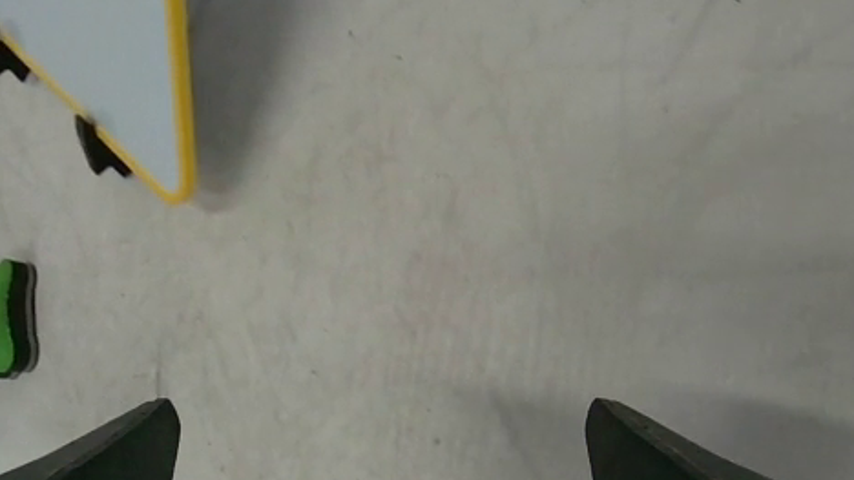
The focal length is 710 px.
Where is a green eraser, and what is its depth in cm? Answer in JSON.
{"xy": [8, 283], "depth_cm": 43.8}
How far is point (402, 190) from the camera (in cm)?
28.8
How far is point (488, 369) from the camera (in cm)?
25.6
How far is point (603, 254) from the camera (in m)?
0.236
